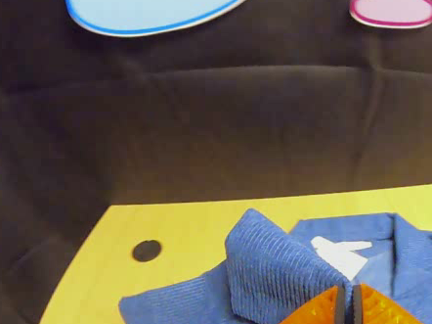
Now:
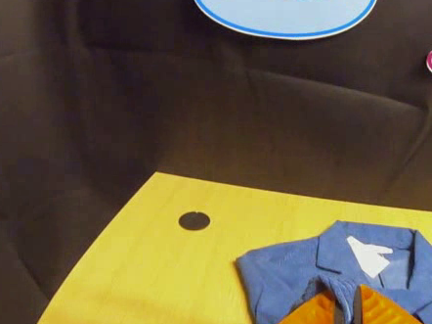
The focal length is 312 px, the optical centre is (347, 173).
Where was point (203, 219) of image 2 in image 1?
[155, 247]
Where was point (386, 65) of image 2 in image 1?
[304, 27]
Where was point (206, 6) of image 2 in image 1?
[87, 20]
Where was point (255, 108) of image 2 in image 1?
[174, 113]
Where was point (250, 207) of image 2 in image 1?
[206, 223]
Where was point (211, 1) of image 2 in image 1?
[91, 14]
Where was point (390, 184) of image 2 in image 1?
[357, 164]
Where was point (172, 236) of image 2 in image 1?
[127, 269]
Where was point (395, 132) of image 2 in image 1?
[340, 104]
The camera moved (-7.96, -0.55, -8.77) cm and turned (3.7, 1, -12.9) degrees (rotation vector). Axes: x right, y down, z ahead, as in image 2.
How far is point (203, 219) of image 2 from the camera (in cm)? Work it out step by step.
Same point in image 1: (155, 247)
Lens distortion: too large to triangulate
Depth ~ 50.5 cm
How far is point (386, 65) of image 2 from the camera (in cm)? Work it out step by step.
Same point in image 1: (304, 27)
Lens distortion: too large to triangulate
Depth ~ 46.5 cm
